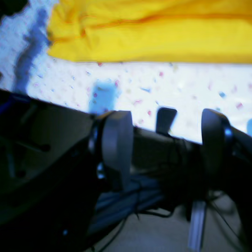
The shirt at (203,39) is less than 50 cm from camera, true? yes
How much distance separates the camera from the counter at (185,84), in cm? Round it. ~28 cm
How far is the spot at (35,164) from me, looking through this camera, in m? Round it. ~1.83 m
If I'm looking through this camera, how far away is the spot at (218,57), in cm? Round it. ~24 cm
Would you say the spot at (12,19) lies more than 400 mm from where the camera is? yes
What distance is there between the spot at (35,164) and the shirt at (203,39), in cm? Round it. ~185 cm
